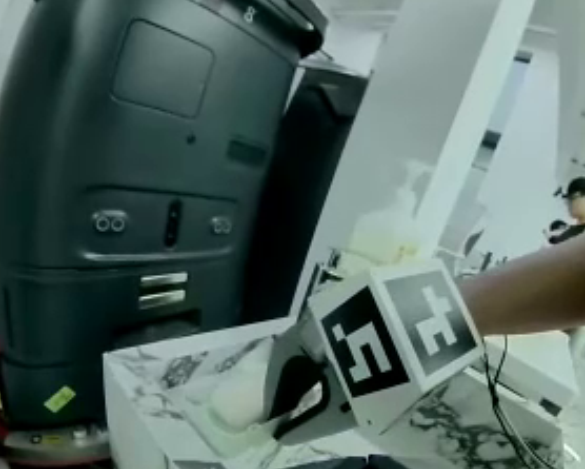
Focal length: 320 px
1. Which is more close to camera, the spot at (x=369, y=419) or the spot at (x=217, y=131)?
the spot at (x=369, y=419)
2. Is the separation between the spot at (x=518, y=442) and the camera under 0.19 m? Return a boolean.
false
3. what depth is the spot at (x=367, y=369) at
0.149 m
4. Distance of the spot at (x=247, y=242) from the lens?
0.765 m
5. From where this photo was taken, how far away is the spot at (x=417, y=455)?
0.432 m
